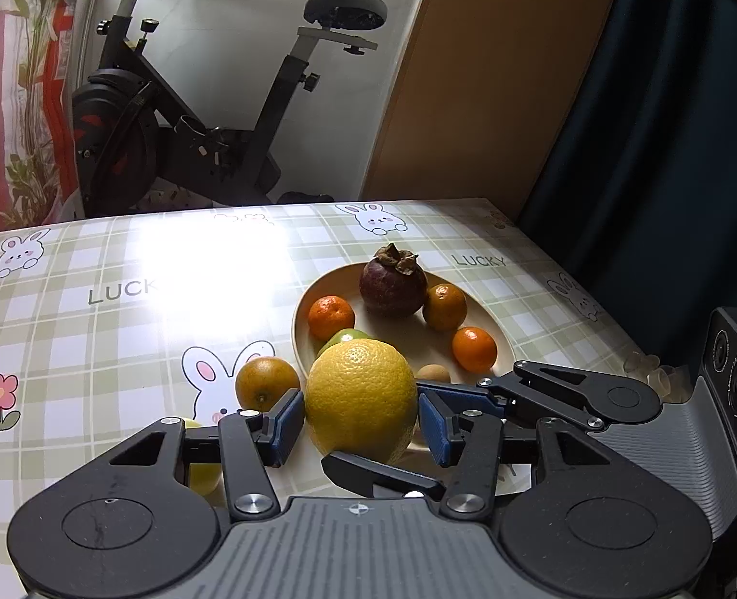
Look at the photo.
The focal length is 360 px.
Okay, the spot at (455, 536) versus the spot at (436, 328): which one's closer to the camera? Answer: The spot at (455, 536) is closer.
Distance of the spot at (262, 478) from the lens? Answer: Somewhere near 6.9 cm.
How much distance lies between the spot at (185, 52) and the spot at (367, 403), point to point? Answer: Looks like 135.5 cm.
